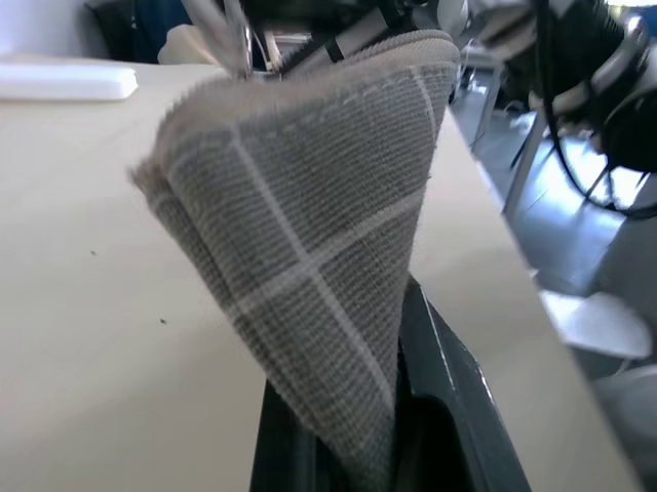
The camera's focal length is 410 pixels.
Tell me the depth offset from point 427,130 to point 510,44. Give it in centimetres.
~18.9 cm

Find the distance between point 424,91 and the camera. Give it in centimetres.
~6.3 cm

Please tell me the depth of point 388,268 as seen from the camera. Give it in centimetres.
~6.0 cm

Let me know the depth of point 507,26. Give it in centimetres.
~24.0 cm

